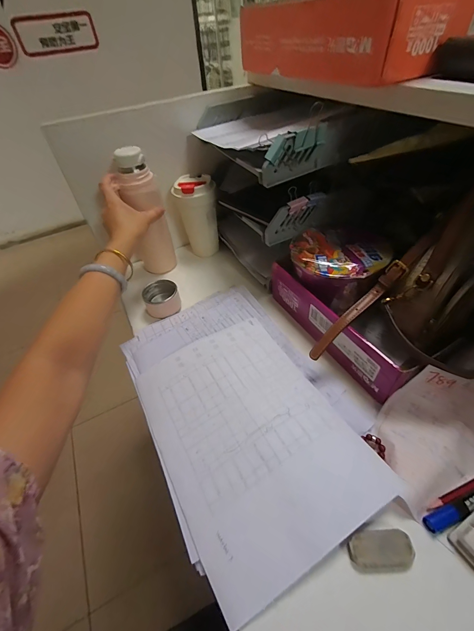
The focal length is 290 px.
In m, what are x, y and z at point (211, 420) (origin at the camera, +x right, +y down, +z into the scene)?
(-0.033, 0.133, 0.364)

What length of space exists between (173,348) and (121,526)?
82.4 centimetres

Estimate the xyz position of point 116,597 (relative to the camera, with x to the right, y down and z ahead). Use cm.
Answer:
(-33.1, 77.5, 79.3)

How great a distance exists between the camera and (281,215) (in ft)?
1.492

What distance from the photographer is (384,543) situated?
27.4 cm

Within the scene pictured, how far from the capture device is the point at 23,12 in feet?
4.933

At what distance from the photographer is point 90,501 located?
978mm

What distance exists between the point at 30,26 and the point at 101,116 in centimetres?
183.9

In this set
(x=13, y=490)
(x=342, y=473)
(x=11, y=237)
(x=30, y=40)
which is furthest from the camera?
(x=11, y=237)

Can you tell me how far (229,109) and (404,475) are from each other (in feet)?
2.113

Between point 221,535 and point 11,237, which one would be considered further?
point 11,237

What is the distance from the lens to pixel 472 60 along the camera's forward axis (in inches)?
11.38

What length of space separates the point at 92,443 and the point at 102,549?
340mm

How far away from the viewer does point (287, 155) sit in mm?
396

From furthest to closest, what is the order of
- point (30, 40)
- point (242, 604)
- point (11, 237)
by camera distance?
point (11, 237) → point (30, 40) → point (242, 604)

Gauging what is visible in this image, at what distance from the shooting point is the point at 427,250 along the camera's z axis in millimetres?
351

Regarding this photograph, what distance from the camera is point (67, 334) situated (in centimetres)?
32.9

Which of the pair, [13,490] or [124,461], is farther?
[124,461]

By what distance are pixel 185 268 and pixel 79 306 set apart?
0.975 feet

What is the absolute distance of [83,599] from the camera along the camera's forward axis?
79.7 centimetres

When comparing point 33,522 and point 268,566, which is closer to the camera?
point 33,522

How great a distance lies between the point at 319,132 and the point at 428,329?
0.299 m

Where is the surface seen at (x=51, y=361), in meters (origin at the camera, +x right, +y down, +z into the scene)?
(-0.193, 0.047, 0.301)
